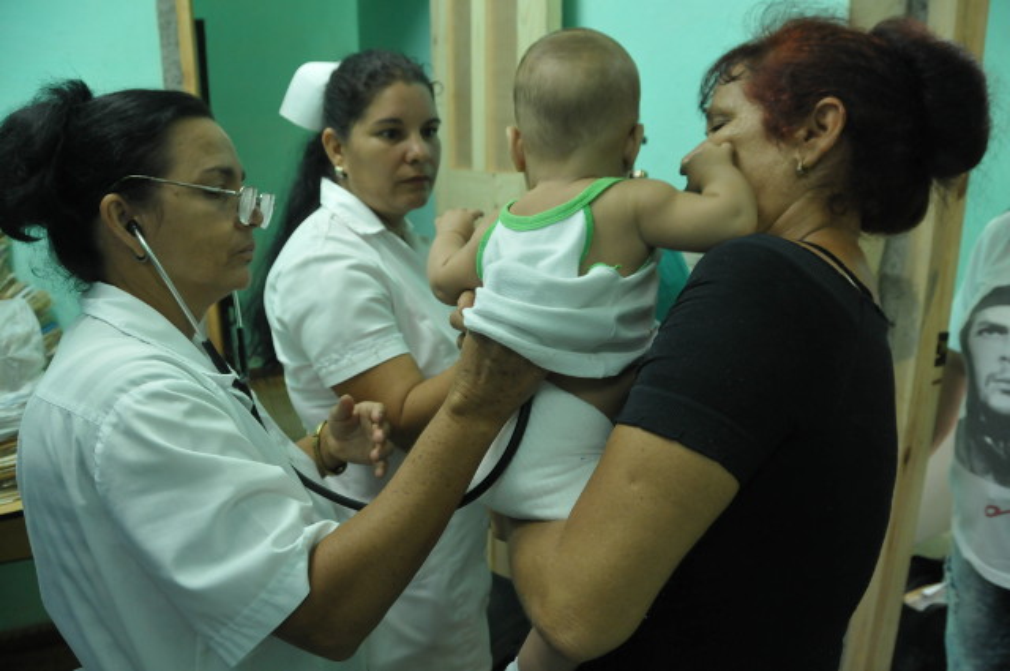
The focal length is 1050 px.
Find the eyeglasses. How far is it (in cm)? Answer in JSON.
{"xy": [243, 198], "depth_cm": 99.4}
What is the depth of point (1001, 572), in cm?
121.1
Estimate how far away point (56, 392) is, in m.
0.84
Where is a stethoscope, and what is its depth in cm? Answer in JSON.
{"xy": [246, 392], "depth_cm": 101.0}
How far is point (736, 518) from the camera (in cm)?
75.5
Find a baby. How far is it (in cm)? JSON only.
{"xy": [579, 256], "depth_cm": 87.2}
